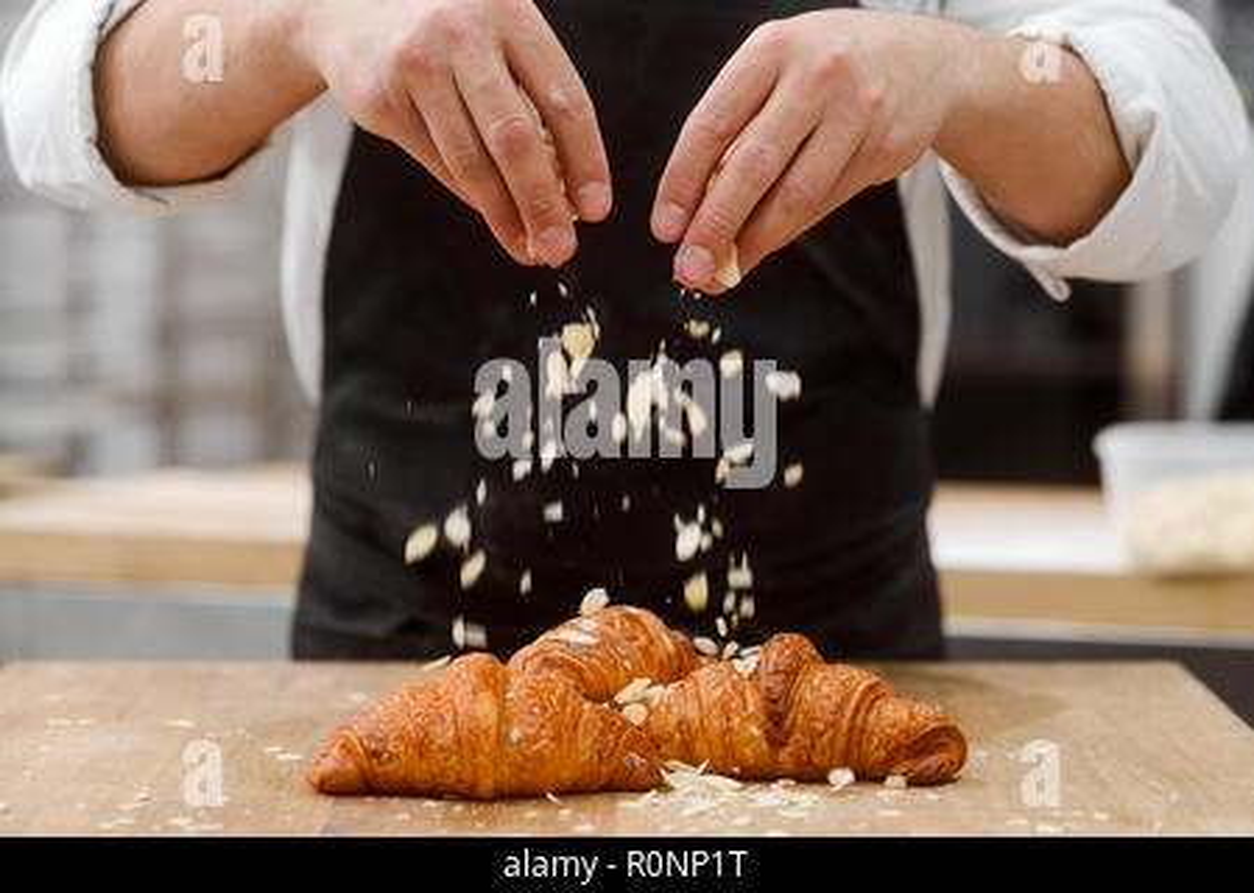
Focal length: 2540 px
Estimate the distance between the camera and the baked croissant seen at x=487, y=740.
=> Around 1068 millimetres.
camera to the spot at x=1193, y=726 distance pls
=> The spot at x=1193, y=726 sits about 1190 millimetres away.
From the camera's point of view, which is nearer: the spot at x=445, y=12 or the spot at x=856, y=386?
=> The spot at x=445, y=12 is the nearer one.
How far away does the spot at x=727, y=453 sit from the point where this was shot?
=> Roughly 1286 millimetres from the viewpoint.
